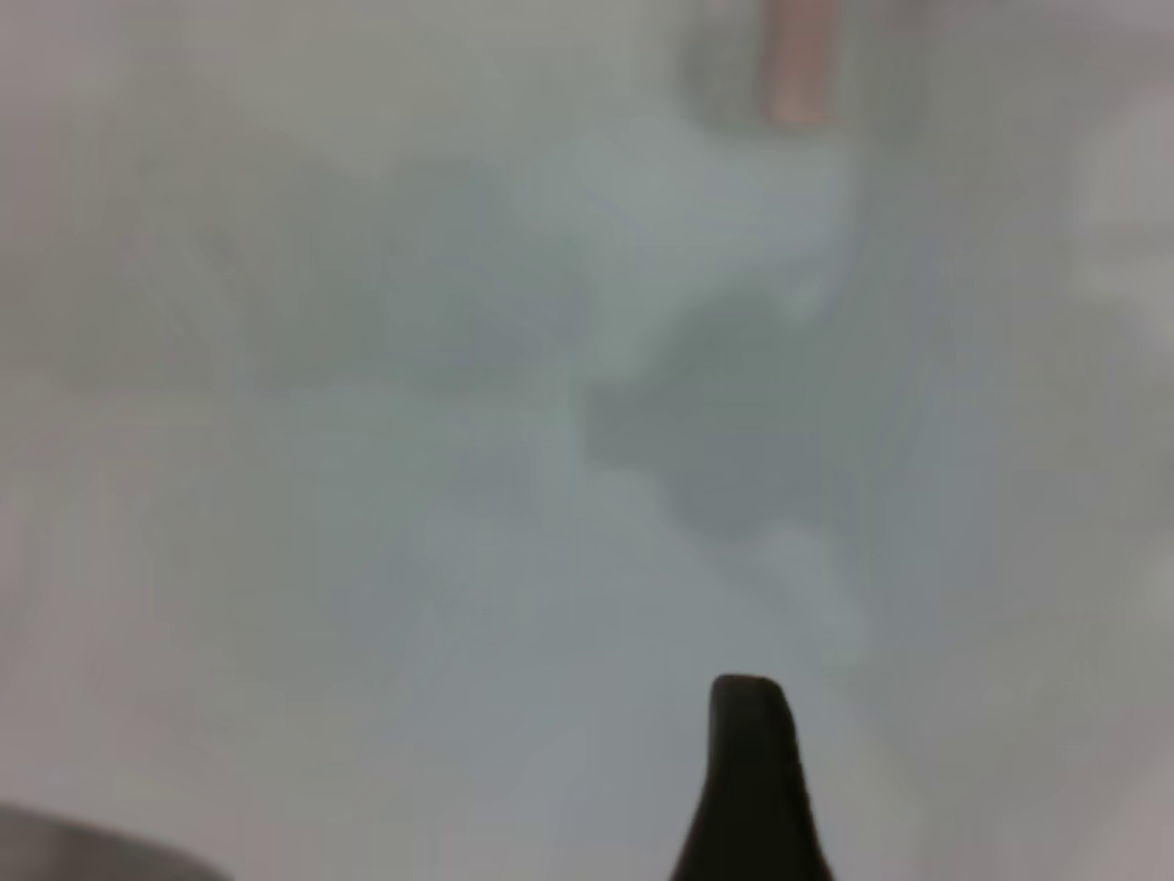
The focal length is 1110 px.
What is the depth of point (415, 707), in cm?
30.9
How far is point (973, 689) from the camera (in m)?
0.29
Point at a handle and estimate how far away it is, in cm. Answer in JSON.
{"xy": [802, 54], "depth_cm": 25.0}
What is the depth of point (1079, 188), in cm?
26.6
